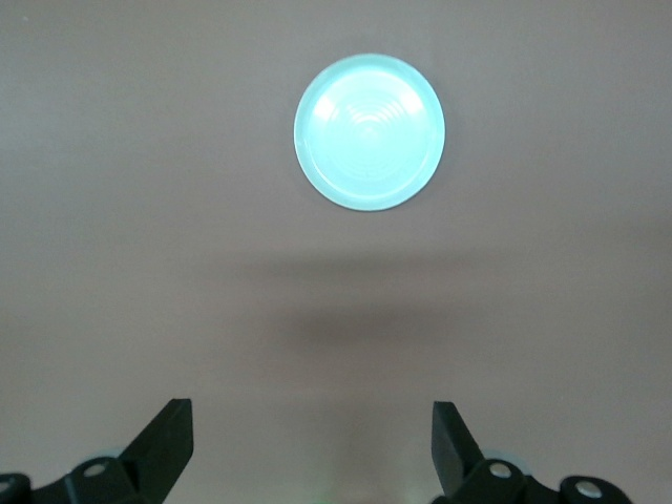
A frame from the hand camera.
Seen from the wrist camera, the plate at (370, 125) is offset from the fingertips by 1.9 inches to the right.
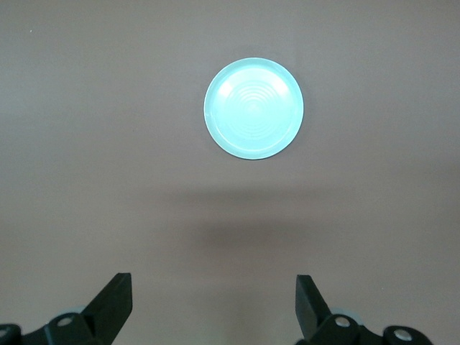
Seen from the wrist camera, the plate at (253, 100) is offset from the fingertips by 1.9 inches to the right.
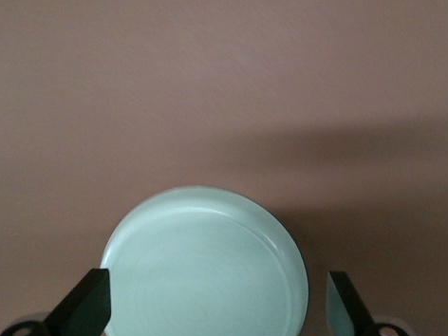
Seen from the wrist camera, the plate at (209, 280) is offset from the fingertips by 0.7 inches to the left.
